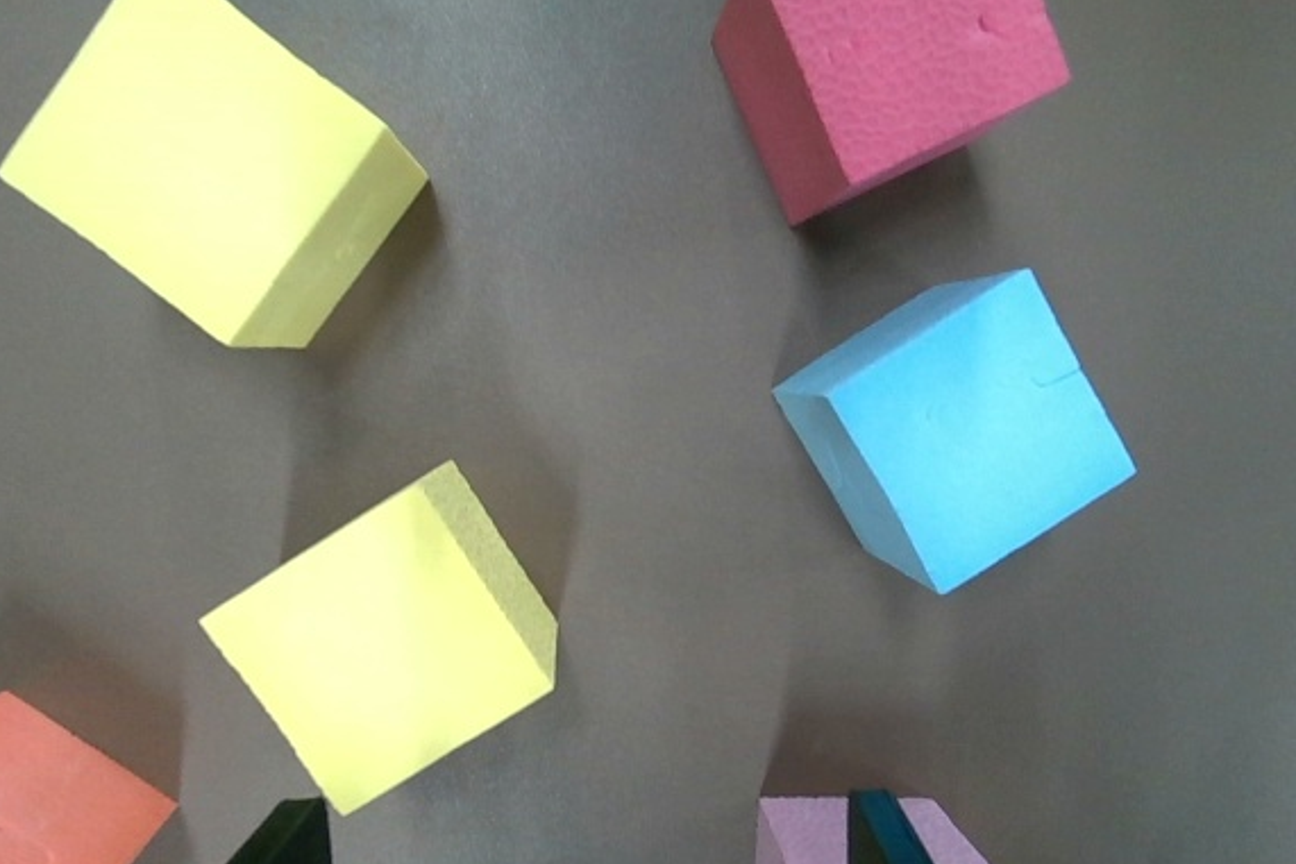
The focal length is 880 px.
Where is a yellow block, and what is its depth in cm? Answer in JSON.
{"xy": [184, 146], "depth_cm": 19.2}
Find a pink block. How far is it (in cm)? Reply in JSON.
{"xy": [872, 55], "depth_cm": 20.3}
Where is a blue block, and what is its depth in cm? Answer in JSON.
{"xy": [956, 434], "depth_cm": 21.7}
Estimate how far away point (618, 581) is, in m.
0.274
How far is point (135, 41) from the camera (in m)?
0.188
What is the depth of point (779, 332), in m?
0.267
